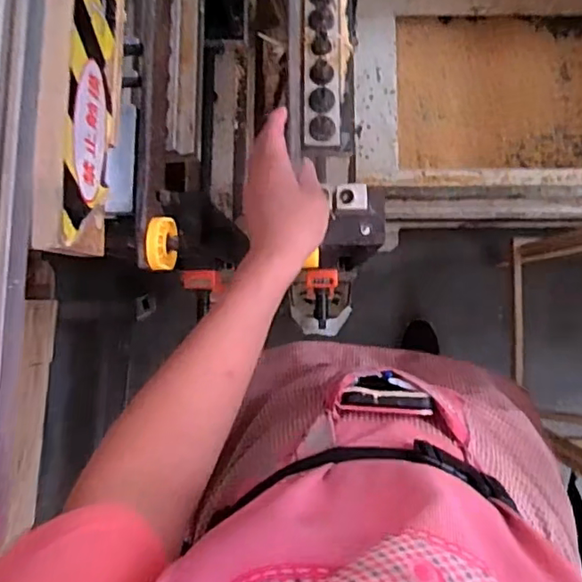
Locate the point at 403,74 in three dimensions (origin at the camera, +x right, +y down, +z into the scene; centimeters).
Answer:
(29.5, -56.9, 139.7)

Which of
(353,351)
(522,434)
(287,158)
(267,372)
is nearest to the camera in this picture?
(287,158)

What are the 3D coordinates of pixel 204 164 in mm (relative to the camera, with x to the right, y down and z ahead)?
(-140, -213, 916)

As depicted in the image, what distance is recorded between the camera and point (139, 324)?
1.344 metres

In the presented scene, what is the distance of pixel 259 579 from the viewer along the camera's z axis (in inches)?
10.89

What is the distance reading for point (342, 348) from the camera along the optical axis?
2.811 ft

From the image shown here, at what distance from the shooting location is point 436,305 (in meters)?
1.405

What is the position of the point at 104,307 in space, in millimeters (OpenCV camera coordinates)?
(-404, 28, 1272)

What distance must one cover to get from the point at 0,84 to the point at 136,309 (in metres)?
1.063

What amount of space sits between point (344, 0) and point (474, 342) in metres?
0.975

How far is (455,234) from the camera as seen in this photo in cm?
135.6

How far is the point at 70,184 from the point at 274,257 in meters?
0.160

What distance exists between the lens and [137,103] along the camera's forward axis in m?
0.506

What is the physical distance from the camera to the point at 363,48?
52.22 inches

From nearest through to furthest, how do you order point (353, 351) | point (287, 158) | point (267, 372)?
point (287, 158)
point (267, 372)
point (353, 351)

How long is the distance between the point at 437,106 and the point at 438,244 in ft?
1.194

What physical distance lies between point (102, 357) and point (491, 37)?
1254mm

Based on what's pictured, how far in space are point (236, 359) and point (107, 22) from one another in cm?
28.6

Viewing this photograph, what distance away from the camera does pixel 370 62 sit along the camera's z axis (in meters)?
1.342

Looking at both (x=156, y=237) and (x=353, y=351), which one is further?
(x=353, y=351)

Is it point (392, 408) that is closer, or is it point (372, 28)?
point (392, 408)

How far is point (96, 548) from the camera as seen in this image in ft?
1.077

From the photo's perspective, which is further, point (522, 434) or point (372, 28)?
point (372, 28)
